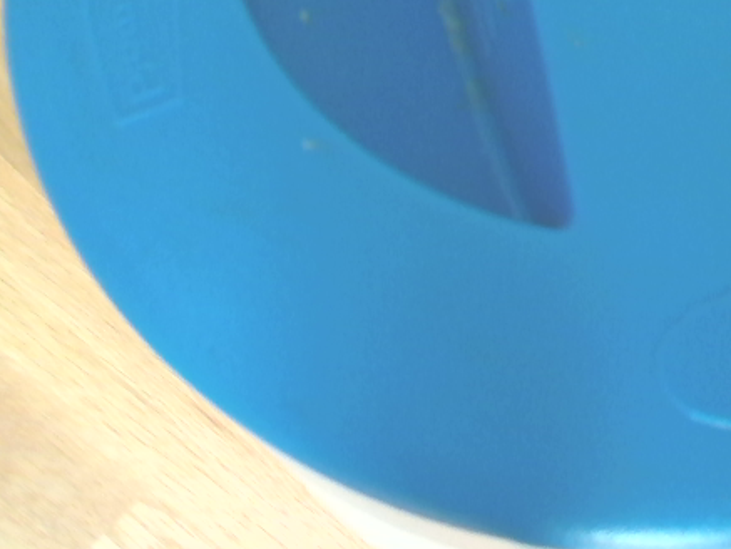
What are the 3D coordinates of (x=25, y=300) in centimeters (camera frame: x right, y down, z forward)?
(-12.2, 0.9, 36.7)

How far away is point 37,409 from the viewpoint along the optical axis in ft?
1.239

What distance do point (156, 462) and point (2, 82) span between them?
0.498 feet

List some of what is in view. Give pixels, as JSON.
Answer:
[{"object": "blue lid", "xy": [467, 166]}]

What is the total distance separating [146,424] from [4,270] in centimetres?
7.8

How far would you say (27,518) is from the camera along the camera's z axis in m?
0.388

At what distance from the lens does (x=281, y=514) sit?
1.353ft

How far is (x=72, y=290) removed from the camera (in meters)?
0.370

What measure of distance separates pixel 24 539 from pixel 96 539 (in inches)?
1.03

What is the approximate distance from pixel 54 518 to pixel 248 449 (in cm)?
7.6

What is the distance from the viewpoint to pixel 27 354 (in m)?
0.372

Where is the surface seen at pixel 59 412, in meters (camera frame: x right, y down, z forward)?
(-0.113, 0.051, 0.380)

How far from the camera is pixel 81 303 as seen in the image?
372mm

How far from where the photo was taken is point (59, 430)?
15.03 inches

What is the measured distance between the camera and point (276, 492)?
16.11 inches
